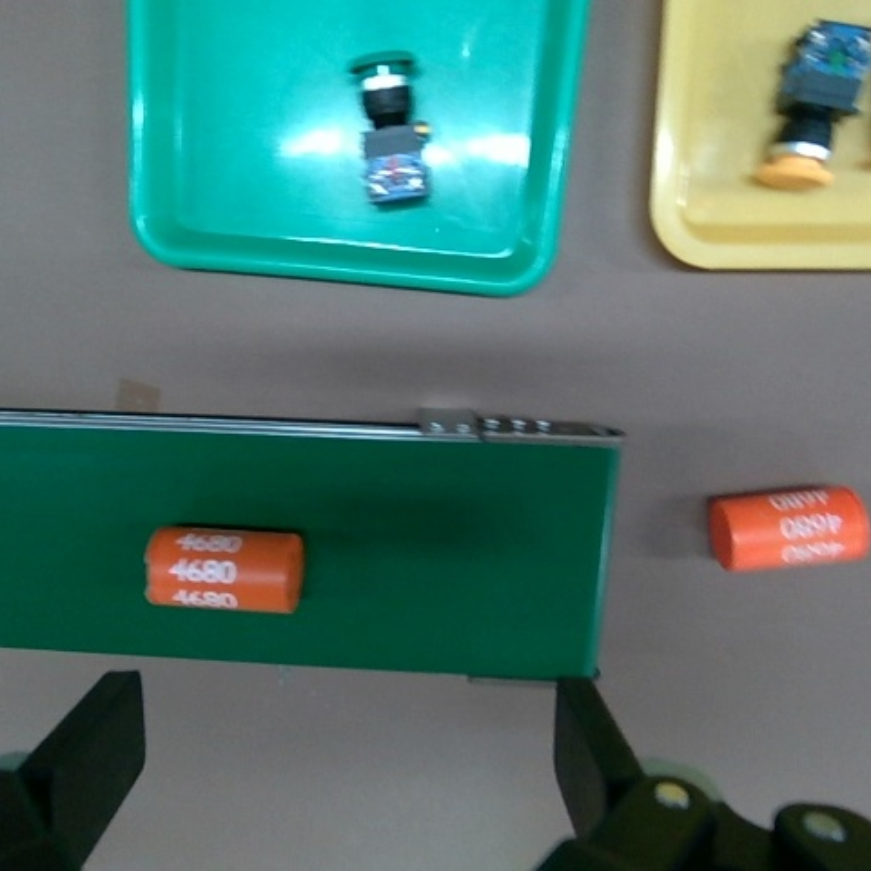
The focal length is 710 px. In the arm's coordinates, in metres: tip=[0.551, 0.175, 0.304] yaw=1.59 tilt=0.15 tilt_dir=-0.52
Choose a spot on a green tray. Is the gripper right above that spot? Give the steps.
Green tray: at (249, 118)
Where the gripper would land: (410, 443)
Gap right in the picture: about -0.099 m
Gap up in the picture: about 0.185 m
Picture right, in the arm's axes = (cos(yaw), sin(yaw)) = (cos(1.59), sin(1.59)) = (-0.019, 1.000)
Picture up, in the arm's axes = (-sin(yaw), cos(yaw)) = (-1.000, -0.019)
Move = gap right * picture right + gap up * picture up = -0.099 * (-0.019, 1.000) + 0.185 * (-1.000, -0.019) = (-0.183, -0.103) m
New position = tip + move = (0.551, 0.175) + (-0.183, -0.103) = (0.368, 0.072) m
Distance to move = sqrt((-0.183)^2 + (-0.103)^2) = 0.210 m
Lined up (within 0.02 m)? 0.210 >= 0.02, so no
